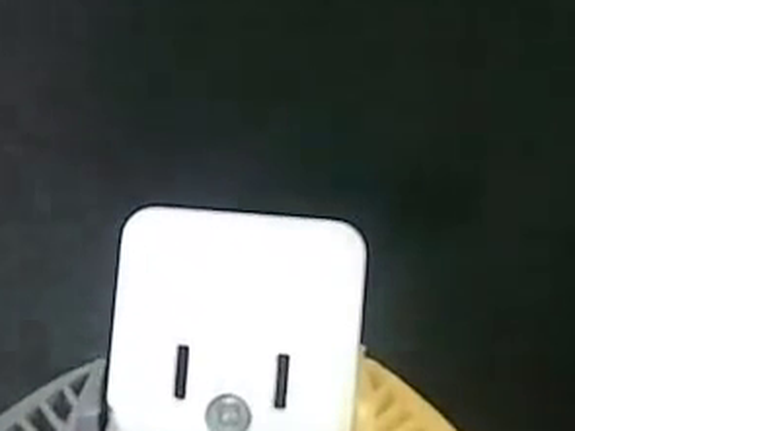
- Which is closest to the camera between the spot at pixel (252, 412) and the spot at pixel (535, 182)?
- The spot at pixel (252, 412)
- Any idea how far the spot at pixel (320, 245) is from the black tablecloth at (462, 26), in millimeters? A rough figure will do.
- 40 mm
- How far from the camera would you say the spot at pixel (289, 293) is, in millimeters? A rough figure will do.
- 116 mm
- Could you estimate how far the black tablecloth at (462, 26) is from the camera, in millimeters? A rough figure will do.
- 132 mm
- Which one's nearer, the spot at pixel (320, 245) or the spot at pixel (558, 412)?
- The spot at pixel (320, 245)
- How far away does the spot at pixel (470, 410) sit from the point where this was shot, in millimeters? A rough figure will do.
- 157 mm
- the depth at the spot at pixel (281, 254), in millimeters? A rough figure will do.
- 116 mm
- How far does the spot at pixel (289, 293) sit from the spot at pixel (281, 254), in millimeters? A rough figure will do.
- 5 mm
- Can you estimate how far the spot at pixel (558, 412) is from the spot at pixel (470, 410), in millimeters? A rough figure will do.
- 15 mm
